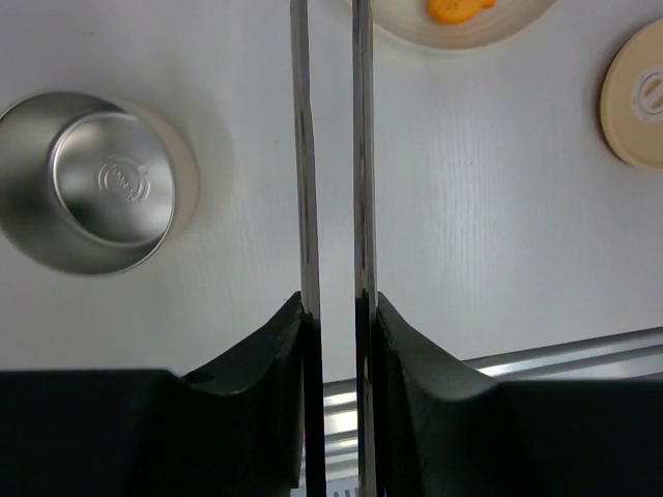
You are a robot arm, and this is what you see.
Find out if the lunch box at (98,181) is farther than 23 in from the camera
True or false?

false

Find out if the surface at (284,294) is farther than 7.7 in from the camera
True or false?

true

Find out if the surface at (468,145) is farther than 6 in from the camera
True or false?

true

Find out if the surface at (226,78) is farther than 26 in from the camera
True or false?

false

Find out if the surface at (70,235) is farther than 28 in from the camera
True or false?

false

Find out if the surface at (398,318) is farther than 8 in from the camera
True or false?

false

